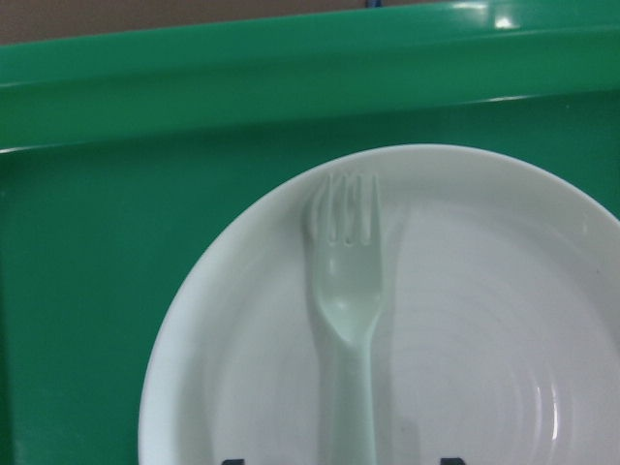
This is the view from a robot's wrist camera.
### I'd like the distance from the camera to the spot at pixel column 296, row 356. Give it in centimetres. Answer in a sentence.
The range from the camera to the spot at pixel column 296, row 356 is 16.0cm.

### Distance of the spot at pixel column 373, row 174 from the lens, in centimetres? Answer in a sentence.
From where the picture was taken, the spot at pixel column 373, row 174 is about 15.4cm away.

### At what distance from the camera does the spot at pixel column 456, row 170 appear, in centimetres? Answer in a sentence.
From where the picture was taken, the spot at pixel column 456, row 170 is about 15.3cm away.

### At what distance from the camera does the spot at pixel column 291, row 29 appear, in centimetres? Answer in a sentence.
From where the picture was taken, the spot at pixel column 291, row 29 is about 14.0cm away.

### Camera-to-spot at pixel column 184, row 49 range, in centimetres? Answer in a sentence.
From the viewpoint of this photo, the spot at pixel column 184, row 49 is 13.9cm away.

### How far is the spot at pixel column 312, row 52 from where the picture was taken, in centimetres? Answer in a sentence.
The estimated depth of the spot at pixel column 312, row 52 from the camera is 14.1cm.

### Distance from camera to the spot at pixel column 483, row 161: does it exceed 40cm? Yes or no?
no

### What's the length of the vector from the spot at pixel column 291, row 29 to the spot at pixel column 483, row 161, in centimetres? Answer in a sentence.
A string stretched from the spot at pixel column 291, row 29 to the spot at pixel column 483, row 161 would measure 7.6cm.

